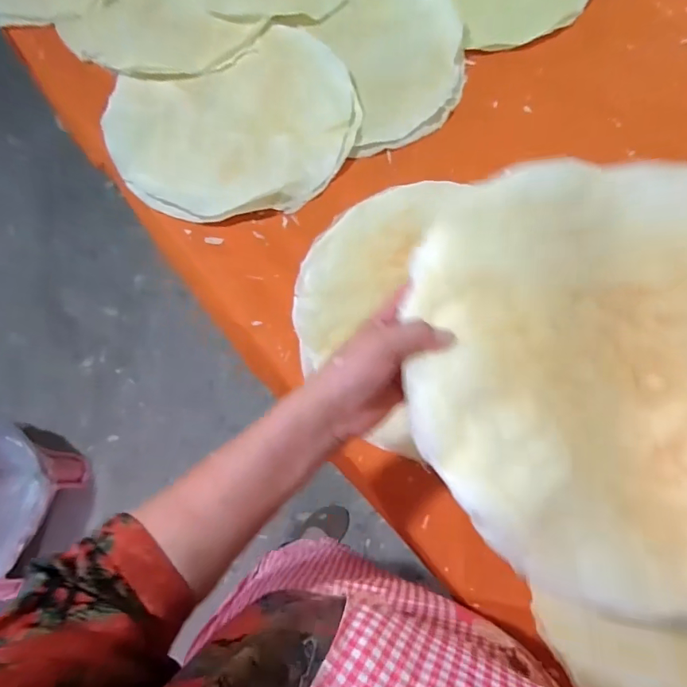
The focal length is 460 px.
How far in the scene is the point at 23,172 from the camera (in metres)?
1.614

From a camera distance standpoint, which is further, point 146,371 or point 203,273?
point 146,371

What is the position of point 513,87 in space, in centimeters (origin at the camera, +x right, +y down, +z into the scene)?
(27.2, -41.0, 73.9)

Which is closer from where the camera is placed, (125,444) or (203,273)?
(203,273)

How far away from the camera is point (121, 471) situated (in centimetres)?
130.2

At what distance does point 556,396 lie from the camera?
0.359 metres

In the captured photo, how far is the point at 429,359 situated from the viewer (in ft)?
1.147

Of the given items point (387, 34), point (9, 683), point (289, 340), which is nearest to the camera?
point (9, 683)

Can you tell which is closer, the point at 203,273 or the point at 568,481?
the point at 568,481

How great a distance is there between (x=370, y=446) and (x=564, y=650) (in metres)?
0.286

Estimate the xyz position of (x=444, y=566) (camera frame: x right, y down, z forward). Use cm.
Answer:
(11.3, 24.9, 51.4)

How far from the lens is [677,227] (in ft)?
1.305

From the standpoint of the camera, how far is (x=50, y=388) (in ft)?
4.486

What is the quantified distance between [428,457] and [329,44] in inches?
27.81

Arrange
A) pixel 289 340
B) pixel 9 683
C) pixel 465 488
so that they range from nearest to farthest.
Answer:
pixel 9 683 → pixel 465 488 → pixel 289 340

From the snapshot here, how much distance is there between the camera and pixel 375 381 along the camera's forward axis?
34.6cm

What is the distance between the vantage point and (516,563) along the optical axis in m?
0.306

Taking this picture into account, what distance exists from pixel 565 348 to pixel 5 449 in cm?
117.8

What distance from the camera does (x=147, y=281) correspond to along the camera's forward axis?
4.952 feet

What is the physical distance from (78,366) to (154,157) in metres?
0.993

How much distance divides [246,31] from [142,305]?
0.975 metres

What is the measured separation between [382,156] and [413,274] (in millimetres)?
387

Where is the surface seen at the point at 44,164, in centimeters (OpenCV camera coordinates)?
(-103.6, -62.0, 159.8)
